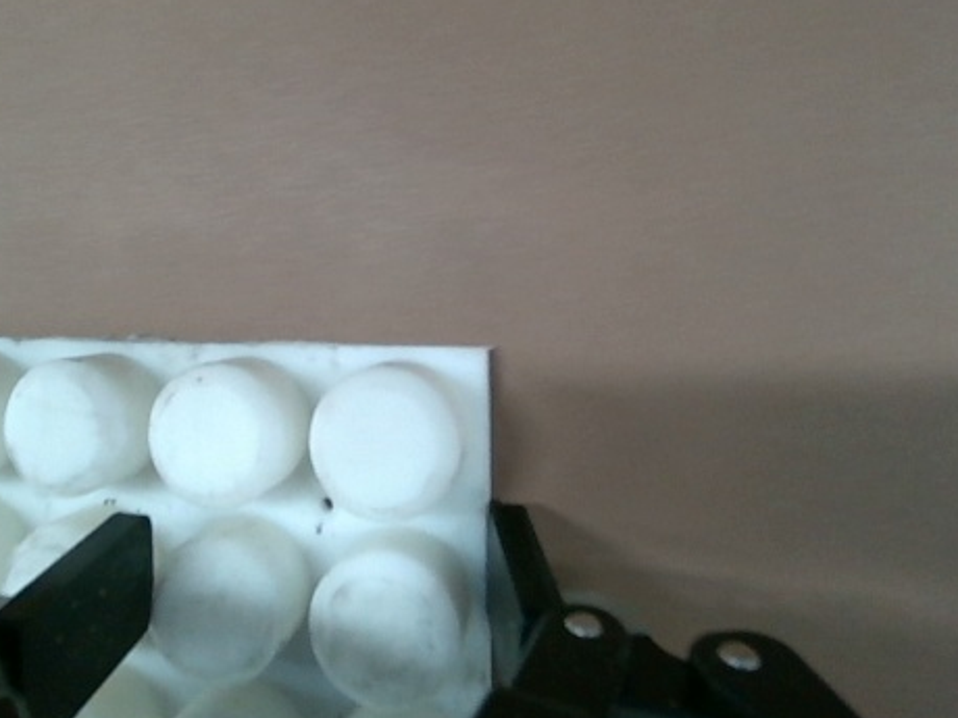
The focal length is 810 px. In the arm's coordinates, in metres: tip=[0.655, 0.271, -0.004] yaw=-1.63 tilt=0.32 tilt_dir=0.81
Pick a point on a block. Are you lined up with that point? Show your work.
Block: at (307, 475)
Where the gripper would land: (320, 537)
Offset right in the image ≈ 0.001 m
Offset up in the image ≈ 0.015 m
Image right, in the arm's axes = (cos(yaw), sin(yaw)) = (cos(-1.63), sin(-1.63)) = (-0.059, -0.998)
Image up, in the arm's axes = (-sin(yaw), cos(yaw)) = (0.998, -0.059)
Move = offset right × image right + offset up × image up = 0.001 × (-0.059, -0.998) + 0.015 × (0.998, -0.059) = (0.015, -0.002) m
Goal = tip + move = (0.655, 0.271) + (0.015, -0.002) = (0.670, 0.269) m
Distance to move = √(0.015² + (-0.002)²) = 0.015 m
Lined up (within 0.02 m)? 0.015 < 0.02, so yes
